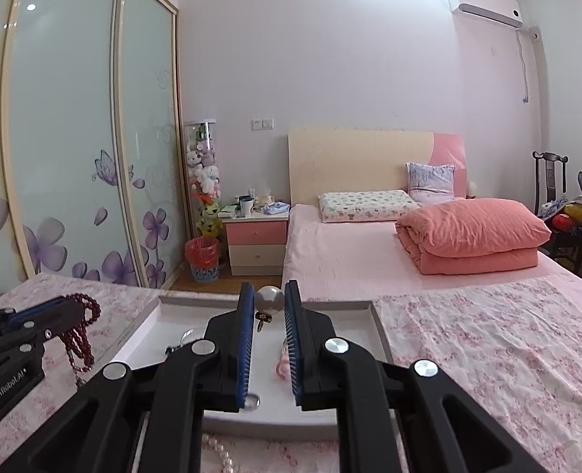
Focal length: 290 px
which farther point <290, 162> or the pearl earring at <269, 301>:
point <290, 162>
depth at point <407, 266> (m):
1.23
point <231, 12> observed depth (m):
1.85
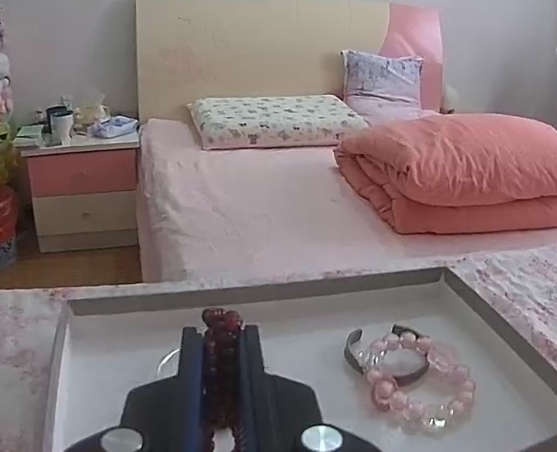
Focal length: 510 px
depth at point <354, 63> (m):
2.18
point <70, 48> observed depth (m):
1.97
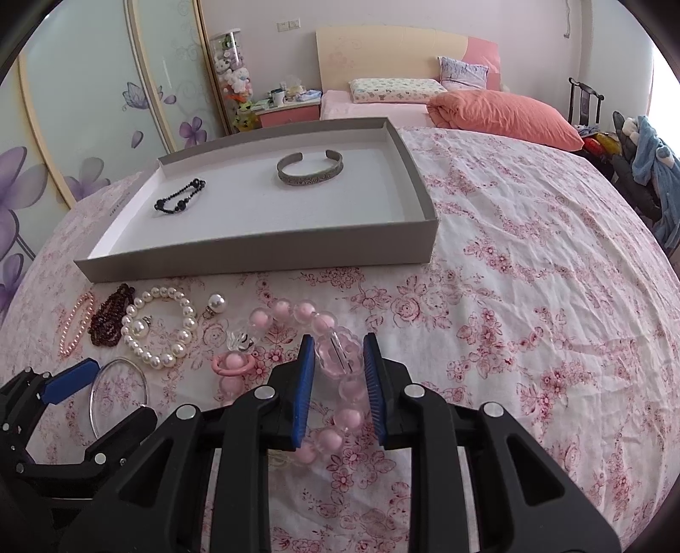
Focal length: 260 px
depth at the silver cuff at <309, 170> (m):
0.25
the grey tray at <264, 255> observed depth (m):
0.15
